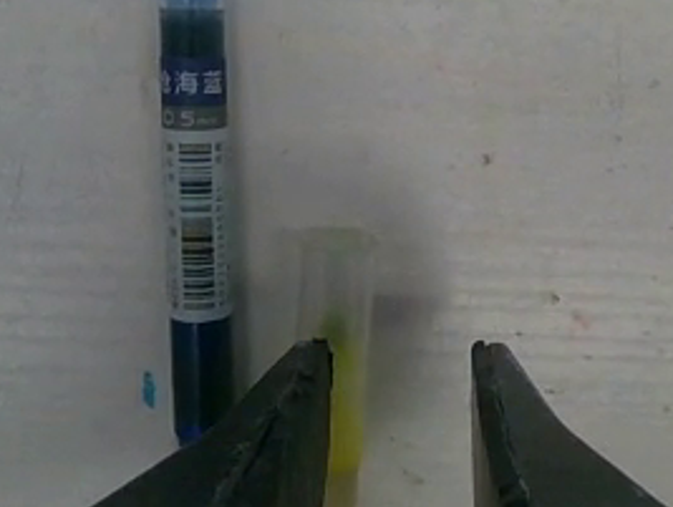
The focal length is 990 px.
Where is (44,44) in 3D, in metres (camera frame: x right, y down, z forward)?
(-0.043, -0.031, 0.149)

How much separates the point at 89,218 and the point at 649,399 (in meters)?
0.10

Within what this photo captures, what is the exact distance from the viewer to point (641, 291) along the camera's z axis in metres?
0.17

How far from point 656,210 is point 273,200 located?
0.07 metres

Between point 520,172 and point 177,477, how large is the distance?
0.285 feet

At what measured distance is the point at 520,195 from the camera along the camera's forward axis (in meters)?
0.16

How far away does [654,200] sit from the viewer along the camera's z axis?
0.17 metres

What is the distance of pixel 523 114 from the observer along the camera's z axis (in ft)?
0.52

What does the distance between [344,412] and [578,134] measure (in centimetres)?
6.1

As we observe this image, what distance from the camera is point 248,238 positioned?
6.30 inches

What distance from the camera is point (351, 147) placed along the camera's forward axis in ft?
0.52

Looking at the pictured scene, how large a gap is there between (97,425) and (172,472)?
0.07m

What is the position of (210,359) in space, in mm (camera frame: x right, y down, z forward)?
(-19, 16, 157)

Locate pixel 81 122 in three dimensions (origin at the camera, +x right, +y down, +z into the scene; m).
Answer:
(-0.038, -0.020, 0.153)

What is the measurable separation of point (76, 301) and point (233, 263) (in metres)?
0.03

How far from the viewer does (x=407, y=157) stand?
0.16 m

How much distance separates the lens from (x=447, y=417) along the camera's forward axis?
0.568 ft

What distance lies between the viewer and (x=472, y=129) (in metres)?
0.16
